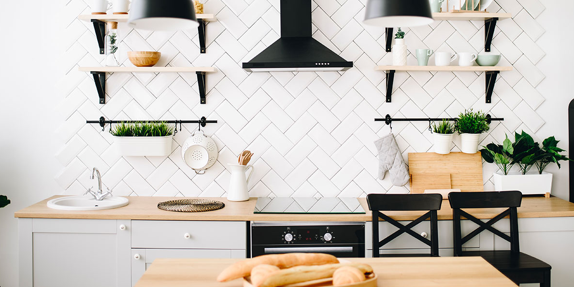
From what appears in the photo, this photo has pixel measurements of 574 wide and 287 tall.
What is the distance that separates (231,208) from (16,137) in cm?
163

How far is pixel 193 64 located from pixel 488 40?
202cm

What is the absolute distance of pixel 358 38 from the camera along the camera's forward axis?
3.18 m

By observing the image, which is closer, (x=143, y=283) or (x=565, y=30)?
(x=143, y=283)

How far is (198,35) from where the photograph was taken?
318 cm

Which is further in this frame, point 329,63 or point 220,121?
point 220,121

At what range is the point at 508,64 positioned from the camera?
3.20 m

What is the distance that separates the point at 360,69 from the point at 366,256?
126 cm

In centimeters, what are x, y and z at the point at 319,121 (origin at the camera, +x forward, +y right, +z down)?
(321, 22, -15)

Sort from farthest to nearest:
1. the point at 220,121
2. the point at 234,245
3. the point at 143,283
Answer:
the point at 220,121, the point at 234,245, the point at 143,283

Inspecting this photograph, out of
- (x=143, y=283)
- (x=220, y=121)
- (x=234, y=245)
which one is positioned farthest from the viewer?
(x=220, y=121)

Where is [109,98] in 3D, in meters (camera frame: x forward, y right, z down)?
(3.26, -1.22, -0.31)

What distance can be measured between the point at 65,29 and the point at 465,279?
9.78 feet

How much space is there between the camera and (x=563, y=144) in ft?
10.6

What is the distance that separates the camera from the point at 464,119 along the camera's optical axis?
3.09 metres

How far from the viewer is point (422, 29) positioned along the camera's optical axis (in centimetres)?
317

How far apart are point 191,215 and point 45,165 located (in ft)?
4.21

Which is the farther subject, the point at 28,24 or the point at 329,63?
the point at 28,24

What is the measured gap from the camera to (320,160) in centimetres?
322

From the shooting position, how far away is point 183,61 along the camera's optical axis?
323 cm

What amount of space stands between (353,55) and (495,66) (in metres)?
0.92

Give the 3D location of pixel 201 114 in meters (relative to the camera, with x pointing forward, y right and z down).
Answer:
(3.24, -0.59, -0.20)

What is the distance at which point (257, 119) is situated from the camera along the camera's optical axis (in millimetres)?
3229
